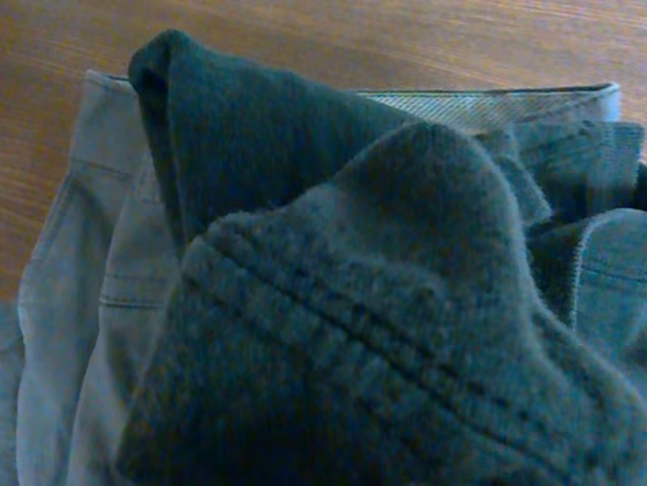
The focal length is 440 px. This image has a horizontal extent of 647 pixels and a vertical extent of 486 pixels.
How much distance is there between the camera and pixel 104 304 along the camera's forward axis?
15.0 cm

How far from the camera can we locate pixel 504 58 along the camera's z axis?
289 mm

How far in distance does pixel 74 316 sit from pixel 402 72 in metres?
0.236

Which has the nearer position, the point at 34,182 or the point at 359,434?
the point at 359,434

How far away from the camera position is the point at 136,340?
0.469 ft

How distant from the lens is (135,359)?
5.56 inches

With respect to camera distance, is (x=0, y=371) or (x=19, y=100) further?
(x=19, y=100)

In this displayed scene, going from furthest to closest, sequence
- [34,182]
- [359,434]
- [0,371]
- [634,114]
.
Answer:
[634,114]
[34,182]
[0,371]
[359,434]

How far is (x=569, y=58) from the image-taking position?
0.954 ft

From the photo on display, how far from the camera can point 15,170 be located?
26.1 cm

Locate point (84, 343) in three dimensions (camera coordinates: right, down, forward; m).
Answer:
(-0.088, 0.037, 0.154)

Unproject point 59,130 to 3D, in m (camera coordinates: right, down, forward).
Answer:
(-0.169, -0.072, 0.268)

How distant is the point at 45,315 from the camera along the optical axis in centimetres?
15.7

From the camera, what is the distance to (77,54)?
0.917 feet

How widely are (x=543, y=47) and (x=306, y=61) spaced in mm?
154

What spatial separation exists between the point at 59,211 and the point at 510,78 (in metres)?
0.270

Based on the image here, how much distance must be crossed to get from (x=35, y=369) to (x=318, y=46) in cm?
24.2

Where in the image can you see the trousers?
(306,177)

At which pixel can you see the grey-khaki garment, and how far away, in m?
(92, 297), 0.158 m
